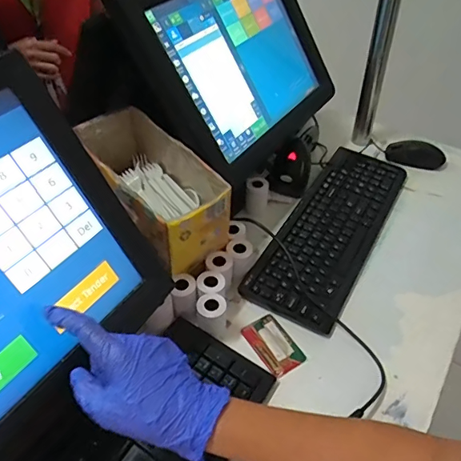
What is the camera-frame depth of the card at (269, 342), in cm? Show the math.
Edge pixels: (254, 321), (292, 369)
True span parallel to the image plane ≈ 8.2 cm
Span in pixels = √((292 − 254)² + (369 − 321)²) = 61 px
Focal length ≈ 450 px
Depth = focal length × true span ÷ span in pixels = 450 × 8.2 ÷ 61 = 60.5 cm
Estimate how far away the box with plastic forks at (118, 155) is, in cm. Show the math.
Edge pixels: (91, 119), (200, 269)
True span parallel to the image plane ≈ 26.6 cm
Span in pixels = √((200 − 91)² + (269 − 119)²) = 185 px
Depth = focal length × true span ÷ span in pixels = 450 × 26.6 ÷ 185 = 64.7 cm
